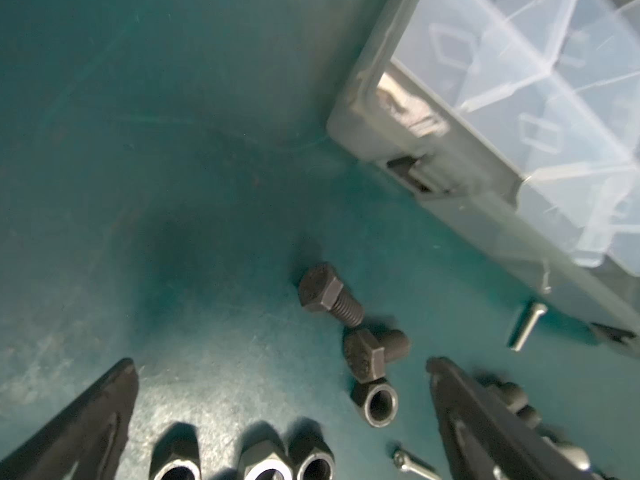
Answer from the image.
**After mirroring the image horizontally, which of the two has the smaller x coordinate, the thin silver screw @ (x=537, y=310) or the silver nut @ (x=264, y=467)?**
the thin silver screw

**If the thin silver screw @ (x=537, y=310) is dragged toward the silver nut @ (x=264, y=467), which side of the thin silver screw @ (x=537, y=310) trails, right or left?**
right

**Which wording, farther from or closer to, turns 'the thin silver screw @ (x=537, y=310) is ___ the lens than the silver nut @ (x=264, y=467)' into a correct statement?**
farther from

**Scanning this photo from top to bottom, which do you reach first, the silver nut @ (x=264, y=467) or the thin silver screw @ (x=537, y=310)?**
the thin silver screw

